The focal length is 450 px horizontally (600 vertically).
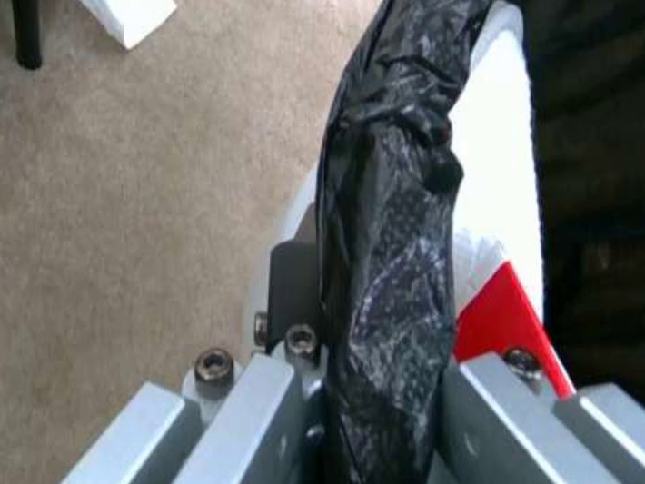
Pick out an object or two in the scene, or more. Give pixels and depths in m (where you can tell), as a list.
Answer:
- trash bin (509, 136): 0.159 m
- red-white wrapper (499, 318): 0.164 m
- bunched black bag (394, 208)

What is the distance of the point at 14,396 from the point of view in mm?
375

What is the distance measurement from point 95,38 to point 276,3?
0.960 ft

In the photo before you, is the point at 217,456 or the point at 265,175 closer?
the point at 217,456

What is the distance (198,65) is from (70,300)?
0.294m

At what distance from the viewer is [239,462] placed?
66 millimetres

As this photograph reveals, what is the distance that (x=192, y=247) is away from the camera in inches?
19.83

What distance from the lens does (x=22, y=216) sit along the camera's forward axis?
0.425m

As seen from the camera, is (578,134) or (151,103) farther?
(151,103)

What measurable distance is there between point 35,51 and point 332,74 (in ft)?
1.371

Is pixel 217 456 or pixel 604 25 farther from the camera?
pixel 604 25

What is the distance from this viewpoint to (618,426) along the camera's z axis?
75 millimetres

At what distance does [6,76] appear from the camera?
1.520 feet

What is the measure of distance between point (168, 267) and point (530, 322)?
0.406 metres

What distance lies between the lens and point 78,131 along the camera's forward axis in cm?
48.3

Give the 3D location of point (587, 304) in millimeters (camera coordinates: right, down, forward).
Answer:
(129, 23, 226)

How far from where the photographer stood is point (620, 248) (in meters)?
0.213

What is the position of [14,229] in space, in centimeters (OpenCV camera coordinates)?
(-30.5, -0.9, 41.8)
